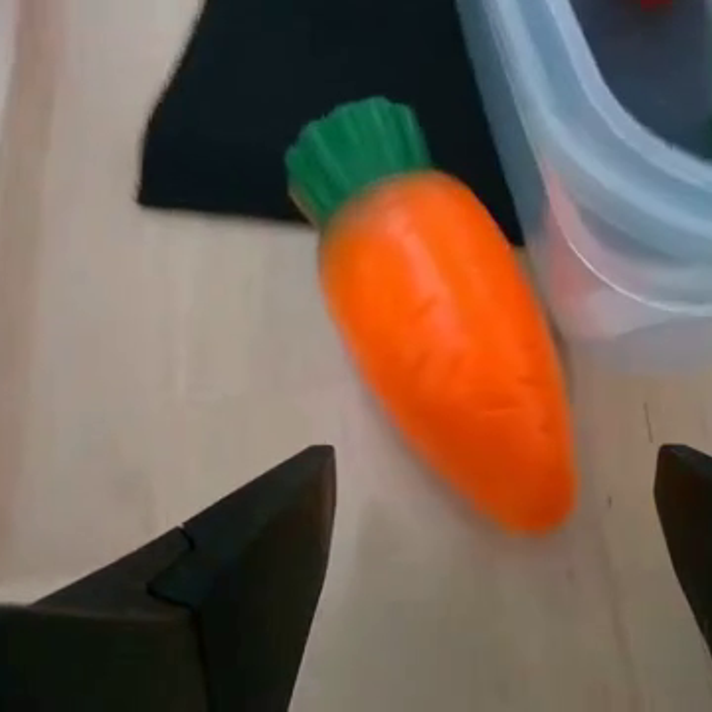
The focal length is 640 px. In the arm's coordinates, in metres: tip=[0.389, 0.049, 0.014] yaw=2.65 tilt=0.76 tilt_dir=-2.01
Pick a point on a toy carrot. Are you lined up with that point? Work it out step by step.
Toy carrot: pixel (442, 327)
Spot straight below the gripper: (508, 469)
Gap right in the image ≈ -0.011 m
Gap up in the image ≈ 0.023 m
Image right, in the arm's axes = (cos(yaw), sin(yaw)) = (cos(2.65), sin(2.65)) = (-0.882, 0.472)
Image up, in the arm's axes = (-sin(yaw), cos(yaw)) = (-0.472, -0.882)
Move = gap right × image right + gap up × image up = -0.011 × (-0.882, 0.472) + 0.023 × (-0.472, -0.882) = (-0.001, -0.025) m
New position = tip + move = (0.389, 0.049) + (-0.001, -0.025) = (0.388, 0.024) m
Distance to move = √((-0.001)² + (-0.025)²) = 0.025 m
Lined up (within 0.02 m)? 0.025 ≥ 0.02, so no
